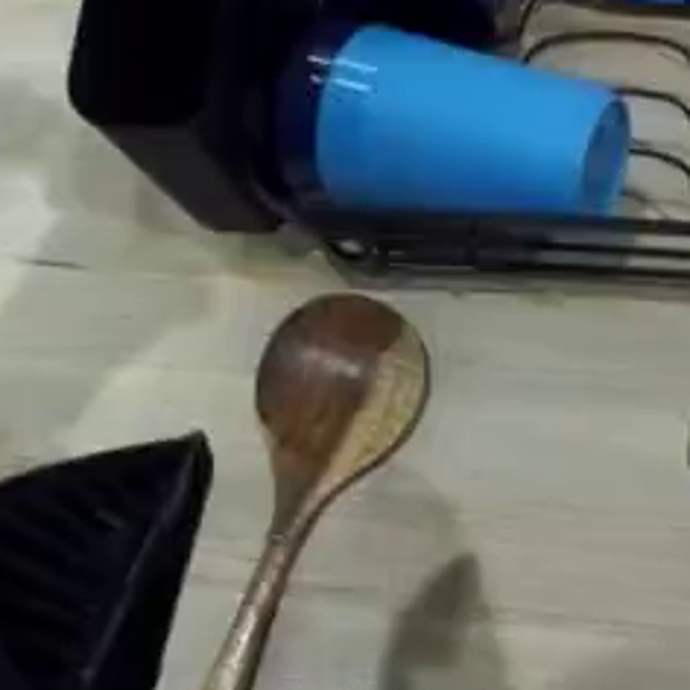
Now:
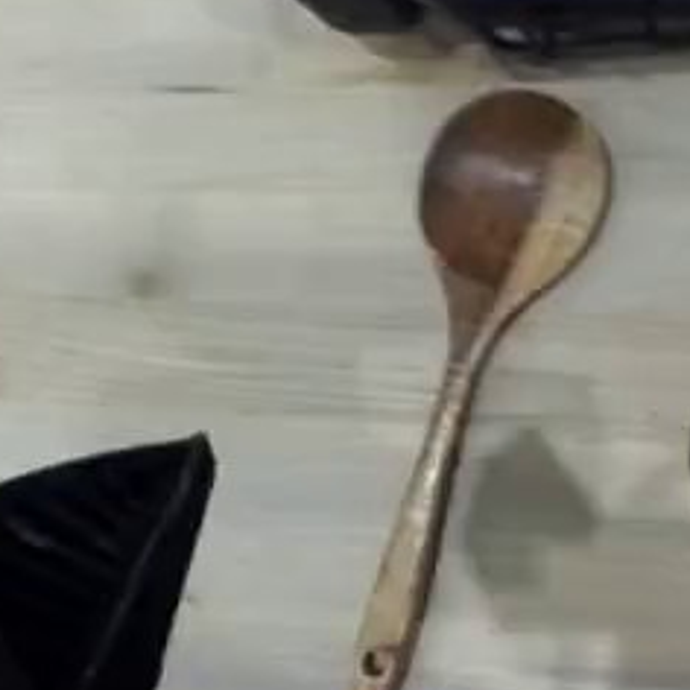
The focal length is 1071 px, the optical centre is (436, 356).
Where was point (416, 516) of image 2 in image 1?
[225, 678]
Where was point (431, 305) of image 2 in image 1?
[259, 479]
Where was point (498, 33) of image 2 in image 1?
[339, 245]
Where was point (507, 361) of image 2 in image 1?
[324, 534]
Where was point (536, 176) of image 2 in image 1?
[364, 371]
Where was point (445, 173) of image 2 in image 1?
[284, 361]
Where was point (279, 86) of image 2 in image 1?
[137, 269]
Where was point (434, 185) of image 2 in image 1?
[272, 370]
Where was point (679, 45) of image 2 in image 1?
[494, 272]
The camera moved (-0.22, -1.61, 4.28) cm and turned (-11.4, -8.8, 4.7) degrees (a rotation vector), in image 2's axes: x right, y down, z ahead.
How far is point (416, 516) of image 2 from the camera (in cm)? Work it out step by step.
Same point in image 1: (225, 678)
Lens distortion: small
With the camera's turn undone = (225, 678) rotated by (11.4, 8.8, -4.7) degrees = (414, 461)
Shift in y = 461 − 516 = -55 px
Pixels from centre = 461 − 356 = 105 px
Depth = (focal length × move down − pixels from centre × move ahead) ÷ shift = (1071 × (-1.61) − 105 × 4.28) ÷ (-55) = (-1724.31 − 449.4) ÷ (-55) = -2173.71 ÷ (-55) = 39.5 cm
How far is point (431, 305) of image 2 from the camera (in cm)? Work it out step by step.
Same point in image 1: (259, 479)
Lens distortion: small
With the camera's turn undone = (259, 479) rotated by (11.4, 8.8, -4.7) degrees = (428, 272)
Shift in y = 272 − 305 = -33 px
Pixels from centre = 272 − 356 = -84 px
Depth = (focal length × move down − pixels from centre × move ahead) ÷ shift = (1071 × (-1.61) − (-84) × 4.28) ÷ (-33) = (-1724.31 − (-359.52)) ÷ (-33) = -1364.79 ÷ (-33) = 41.4 cm
